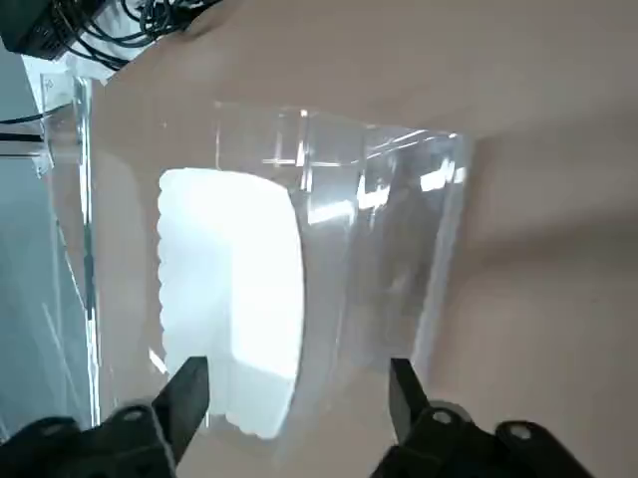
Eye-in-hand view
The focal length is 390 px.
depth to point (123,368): 65.8 cm.
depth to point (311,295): 40.8 cm.
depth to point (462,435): 9.5 cm.
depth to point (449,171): 32.4 cm.
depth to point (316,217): 39.0 cm.
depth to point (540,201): 29.6 cm.
